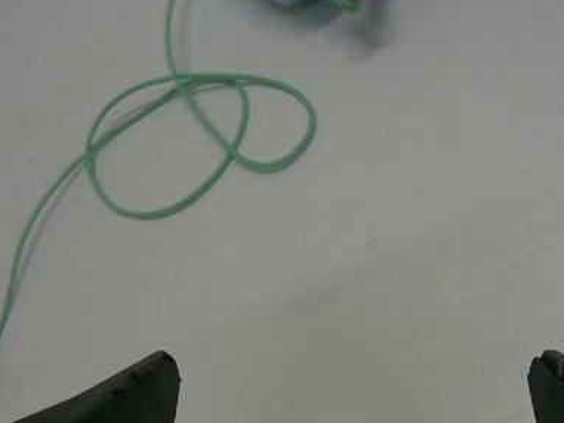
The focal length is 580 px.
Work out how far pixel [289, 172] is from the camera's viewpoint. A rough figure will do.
approx. 30 cm
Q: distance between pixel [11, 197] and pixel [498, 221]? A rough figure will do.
approx. 32 cm
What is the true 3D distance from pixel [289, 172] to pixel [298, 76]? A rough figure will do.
approx. 6 cm
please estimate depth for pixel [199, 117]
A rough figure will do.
approx. 34 cm
